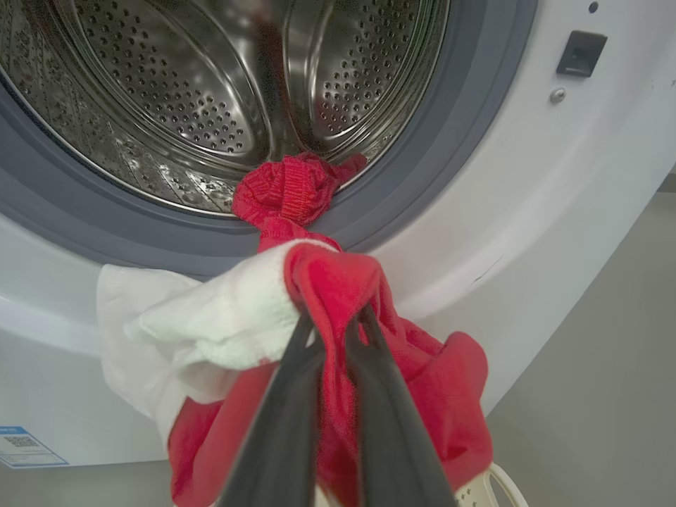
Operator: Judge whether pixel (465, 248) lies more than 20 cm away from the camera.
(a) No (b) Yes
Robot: (b) Yes
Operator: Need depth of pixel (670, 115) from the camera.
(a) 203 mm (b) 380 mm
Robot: (a) 203 mm
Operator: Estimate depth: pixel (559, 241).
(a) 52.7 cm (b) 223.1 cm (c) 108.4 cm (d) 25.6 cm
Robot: (d) 25.6 cm
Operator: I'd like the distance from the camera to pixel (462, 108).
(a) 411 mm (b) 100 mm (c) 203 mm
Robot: (c) 203 mm
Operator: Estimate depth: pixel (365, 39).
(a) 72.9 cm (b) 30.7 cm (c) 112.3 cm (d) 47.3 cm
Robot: (d) 47.3 cm
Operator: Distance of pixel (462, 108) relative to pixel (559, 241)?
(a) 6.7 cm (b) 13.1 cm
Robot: (b) 13.1 cm
